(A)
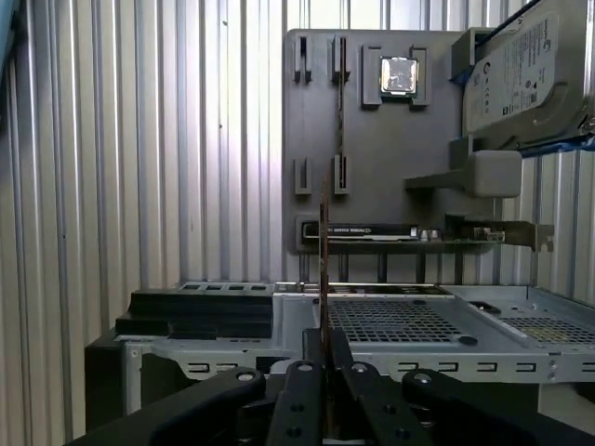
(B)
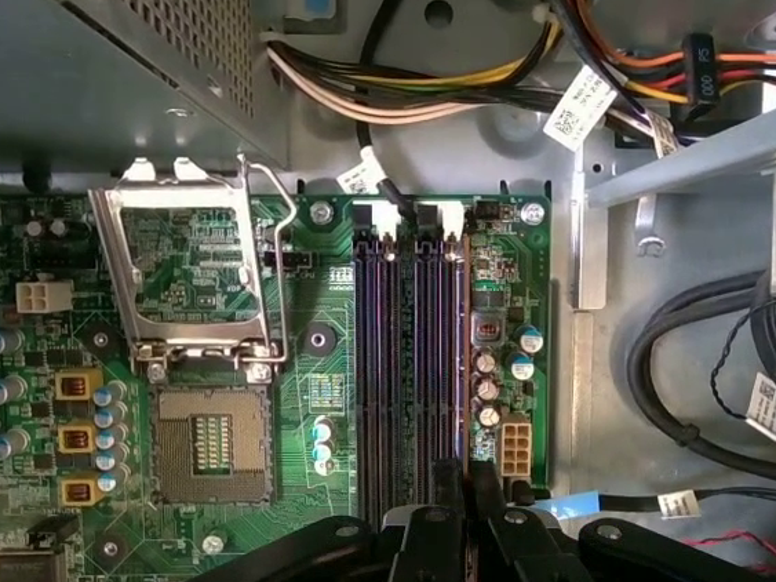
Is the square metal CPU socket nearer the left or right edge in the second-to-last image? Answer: right
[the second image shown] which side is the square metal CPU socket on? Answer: left
